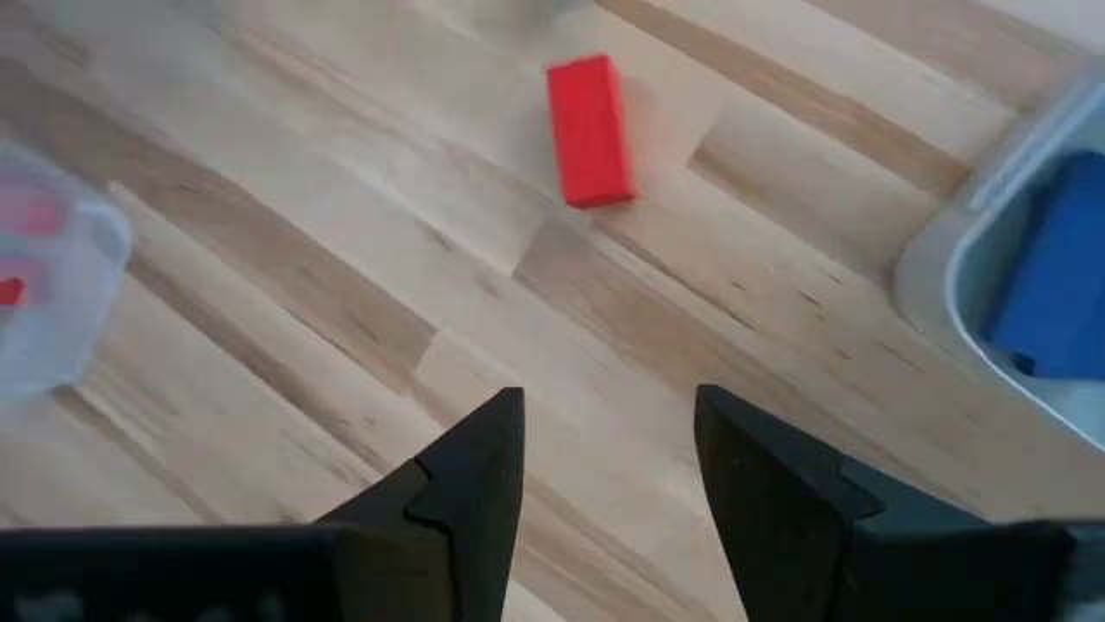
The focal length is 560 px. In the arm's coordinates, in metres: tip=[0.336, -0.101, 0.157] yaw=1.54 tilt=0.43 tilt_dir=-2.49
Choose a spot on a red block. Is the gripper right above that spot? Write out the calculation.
Red block: pixel (587, 132)
Going straight down, the gripper lands at: (684, 342)
Offset right in the picture ≈ -0.039 m
Offset up in the picture ≈ 0.094 m
Picture right, in the arm's axes = (cos(yaw), sin(yaw)) = (cos(1.54), sin(1.54)) = (0.031, 1.000)
Picture up, in the arm's axes = (-sin(yaw), cos(yaw)) = (-1.000, 0.031)
Move = offset right × picture right + offset up × picture up = -0.039 × (0.031, 1.000) + 0.094 × (-1.000, 0.031) = (-0.095, -0.036) m
Goal = tip + move = (0.336, -0.101) + (-0.095, -0.036) = (0.241, -0.137) m
Length of the move = √((-0.095)² + (-0.036)²) = 0.102 m
Lined up (within 0.02 m)? 0.102 ≥ 0.02, so no
